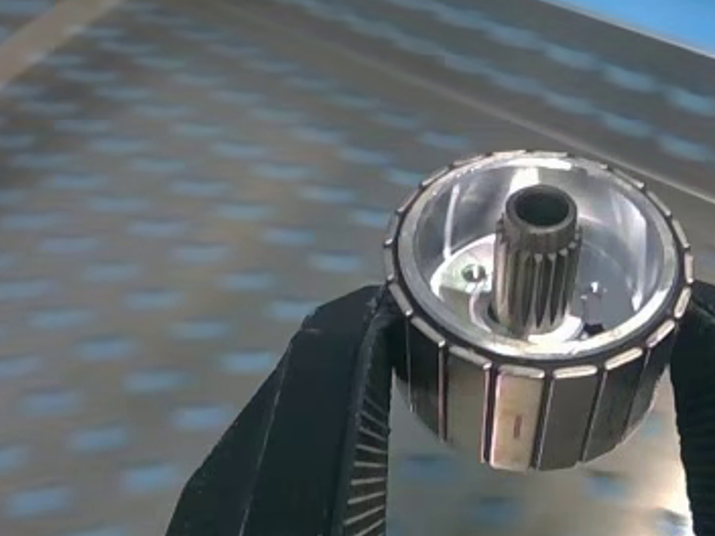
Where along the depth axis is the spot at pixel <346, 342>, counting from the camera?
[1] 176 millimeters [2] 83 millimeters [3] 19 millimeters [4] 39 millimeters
2
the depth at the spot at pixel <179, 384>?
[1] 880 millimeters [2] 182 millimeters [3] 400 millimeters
2
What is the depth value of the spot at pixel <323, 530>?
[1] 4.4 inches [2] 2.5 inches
2
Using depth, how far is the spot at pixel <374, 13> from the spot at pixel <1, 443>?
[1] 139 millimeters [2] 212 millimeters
1
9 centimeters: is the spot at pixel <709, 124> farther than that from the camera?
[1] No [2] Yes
2
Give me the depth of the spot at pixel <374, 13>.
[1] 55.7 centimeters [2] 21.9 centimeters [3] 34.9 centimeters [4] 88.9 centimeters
2
